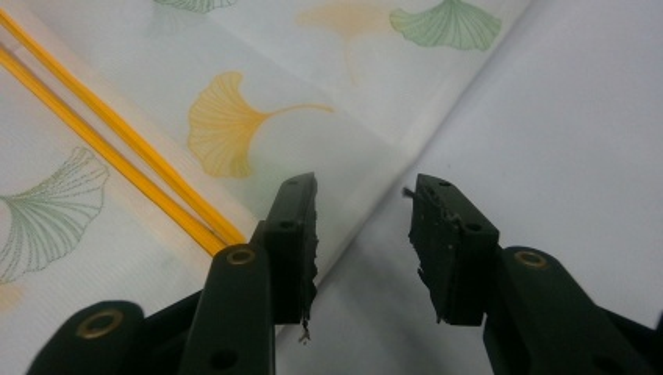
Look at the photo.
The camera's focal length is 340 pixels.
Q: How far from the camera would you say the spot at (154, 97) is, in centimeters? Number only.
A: 15.3
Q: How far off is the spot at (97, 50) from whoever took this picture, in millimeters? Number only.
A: 163
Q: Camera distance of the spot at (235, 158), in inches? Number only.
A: 5.6
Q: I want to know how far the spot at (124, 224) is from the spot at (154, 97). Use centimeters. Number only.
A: 6.0
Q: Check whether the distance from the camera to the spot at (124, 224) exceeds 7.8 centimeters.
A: Yep.
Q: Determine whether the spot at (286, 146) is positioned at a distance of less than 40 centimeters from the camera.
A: Yep.
